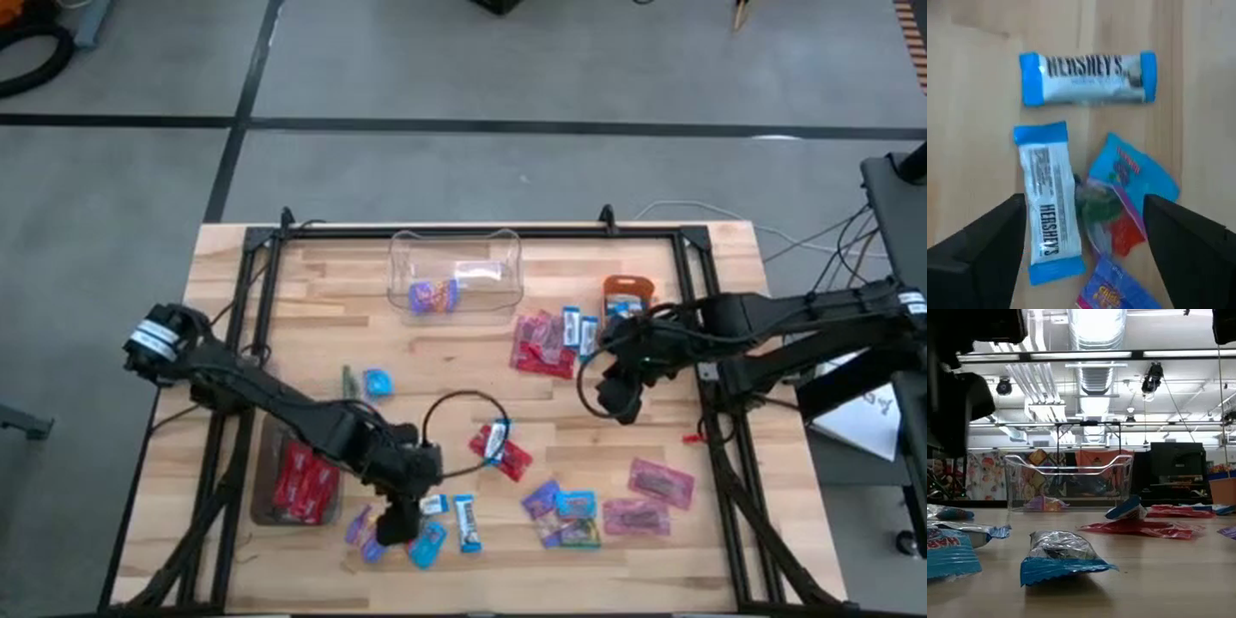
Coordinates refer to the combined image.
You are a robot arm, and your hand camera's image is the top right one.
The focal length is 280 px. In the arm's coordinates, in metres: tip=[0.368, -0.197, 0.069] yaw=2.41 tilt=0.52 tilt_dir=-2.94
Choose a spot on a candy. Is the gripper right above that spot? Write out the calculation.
Candy: at (1089, 77)
Going straight down, the gripper lands at: (1047, 195)
Error right in the image ≈ 0.027 m
Error up in the image ≈ 0.072 m
Image right, in the arm's axes = (cos(yaw), sin(yaw)) = (cos(2.41), sin(2.41)) = (-0.744, 0.668)
Image up, in the arm's axes = (-sin(yaw), cos(yaw)) = (-0.668, -0.744)
Move = error right × image right + error up × image up = 0.027 × (-0.744, 0.668) + 0.072 × (-0.668, -0.744) = (-0.068, -0.036) m
Goal = tip + move = (0.368, -0.197) + (-0.068, -0.036) = (0.300, -0.233) m
Length of the move = √((-0.068)² + (-0.036)²) = 0.077 m
Lined up (within 0.02 m)? 0.077 ≥ 0.02, so no
